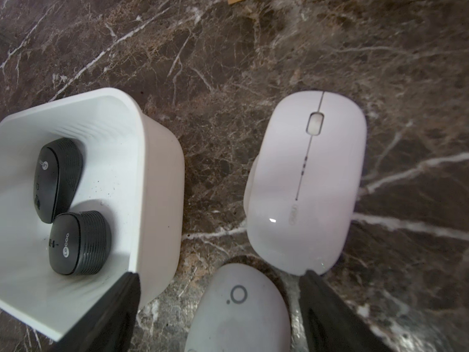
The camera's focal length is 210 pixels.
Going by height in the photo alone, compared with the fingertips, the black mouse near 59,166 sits higher.
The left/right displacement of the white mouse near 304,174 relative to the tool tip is 2 inches to the right.
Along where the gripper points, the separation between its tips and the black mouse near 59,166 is 6 inches.
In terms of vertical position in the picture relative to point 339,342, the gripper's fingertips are further up.
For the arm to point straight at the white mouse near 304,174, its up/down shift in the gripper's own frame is 1 inch up.
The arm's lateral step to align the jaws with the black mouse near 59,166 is 7 inches to the left.
